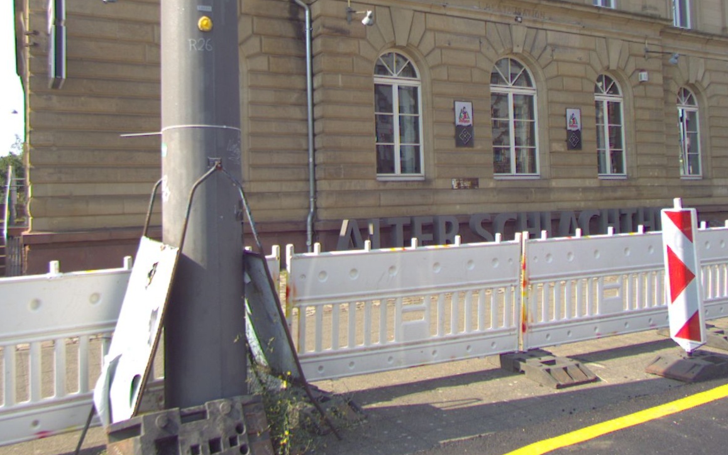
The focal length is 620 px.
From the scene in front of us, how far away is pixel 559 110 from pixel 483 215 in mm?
3802

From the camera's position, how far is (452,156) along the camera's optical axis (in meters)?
13.7

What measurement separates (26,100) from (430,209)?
8.09 meters

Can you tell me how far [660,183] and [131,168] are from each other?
13650mm

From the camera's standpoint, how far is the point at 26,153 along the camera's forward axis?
33.3ft

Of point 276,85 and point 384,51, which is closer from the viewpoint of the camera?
point 276,85

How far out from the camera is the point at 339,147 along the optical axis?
40.4ft

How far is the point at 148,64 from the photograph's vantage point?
10930mm

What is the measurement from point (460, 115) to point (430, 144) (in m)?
0.97

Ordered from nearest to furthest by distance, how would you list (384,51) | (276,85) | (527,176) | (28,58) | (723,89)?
(28,58), (276,85), (384,51), (527,176), (723,89)

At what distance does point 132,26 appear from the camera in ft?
35.3

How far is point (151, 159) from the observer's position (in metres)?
11.0

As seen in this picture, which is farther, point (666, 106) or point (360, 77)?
point (666, 106)

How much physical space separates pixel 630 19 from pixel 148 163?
13.0 metres

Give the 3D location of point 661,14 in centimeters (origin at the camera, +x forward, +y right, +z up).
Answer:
(1685, 799, 552)

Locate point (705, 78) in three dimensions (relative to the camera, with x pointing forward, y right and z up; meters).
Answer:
(18.99, 10.20, 4.31)

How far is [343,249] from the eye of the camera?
467 inches

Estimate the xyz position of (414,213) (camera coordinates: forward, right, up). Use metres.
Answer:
(12.73, 1.01, 0.27)

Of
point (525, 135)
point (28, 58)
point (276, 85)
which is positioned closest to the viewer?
point (28, 58)

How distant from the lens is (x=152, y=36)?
36.0ft

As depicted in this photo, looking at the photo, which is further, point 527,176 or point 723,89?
point 723,89

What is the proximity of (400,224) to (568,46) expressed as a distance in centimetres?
677

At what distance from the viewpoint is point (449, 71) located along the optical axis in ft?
44.9
